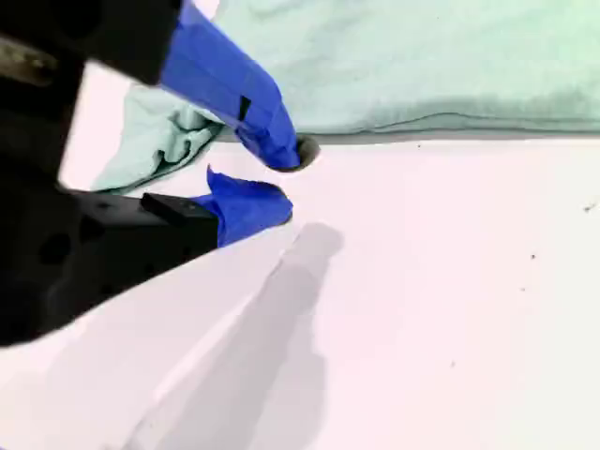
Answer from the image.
Measured from the camera, pixel (418, 344) is 0.114 meters away.
Pixel (127, 366) lies at roughly 0.151 meters from the camera.
The range from the camera to pixel (192, 303) is 0.154 meters.
The distance from the camera to pixel (427, 180) is 0.141 meters.
